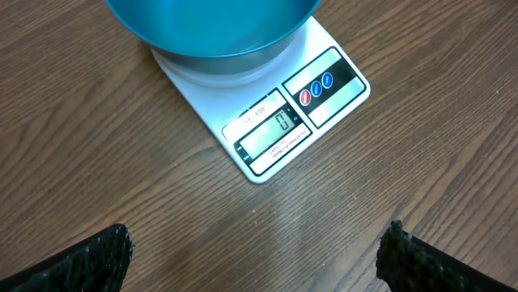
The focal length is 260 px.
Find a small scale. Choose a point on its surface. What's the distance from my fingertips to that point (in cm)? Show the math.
Where the fingertips would meet: pixel (257, 239), depth: about 9.5 cm
Small scale: pixel (269, 108), depth: about 24.7 cm
Forward = object depth - fingertip depth = 24.7 - 9.5 = 15.2 cm
Right of the fingertips: about 0.9 cm
Down from the fingertips: about -7.0 cm
Total distance = sqrt(forward^2 + right^2 + down^2) = sqrt(15.2^2 + 0.9^2 + (-7.0)^2) = 16.8 cm
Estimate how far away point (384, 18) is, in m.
0.293
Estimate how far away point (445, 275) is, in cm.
6.6
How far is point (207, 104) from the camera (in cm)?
24.4
